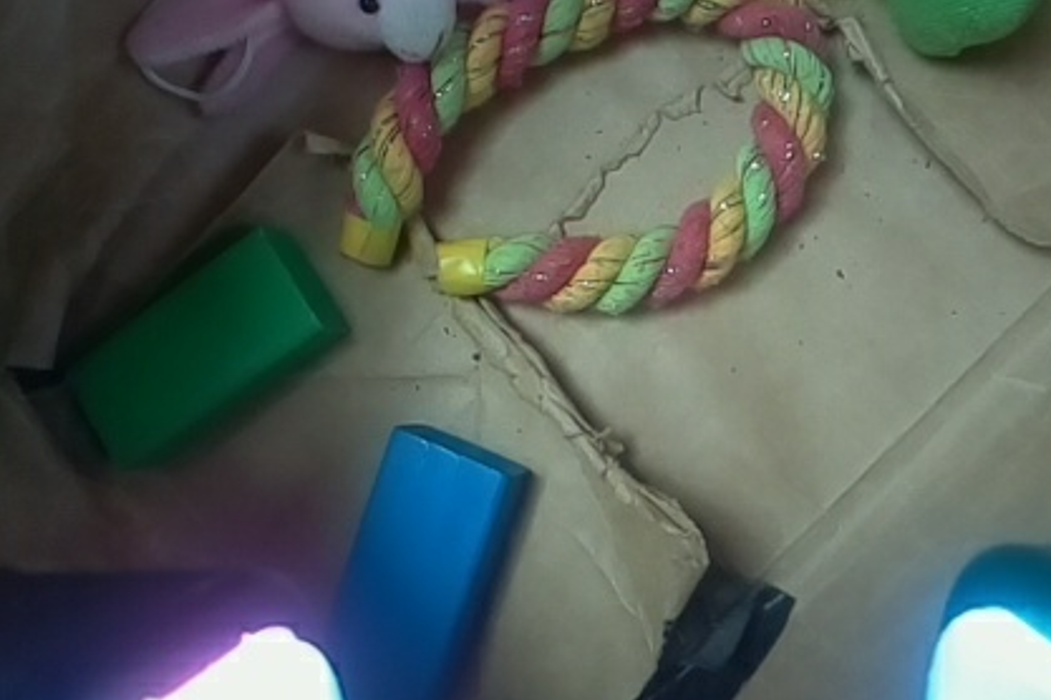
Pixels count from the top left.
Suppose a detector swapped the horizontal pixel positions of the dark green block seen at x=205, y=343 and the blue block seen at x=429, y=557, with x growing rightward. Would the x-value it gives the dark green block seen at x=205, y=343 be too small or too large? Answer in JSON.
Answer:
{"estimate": "too large"}
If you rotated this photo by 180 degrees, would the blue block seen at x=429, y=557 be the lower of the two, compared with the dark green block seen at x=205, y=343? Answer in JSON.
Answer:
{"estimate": "no"}
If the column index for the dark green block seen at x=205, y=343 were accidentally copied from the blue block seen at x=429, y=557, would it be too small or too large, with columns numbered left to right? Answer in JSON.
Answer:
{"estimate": "too large"}
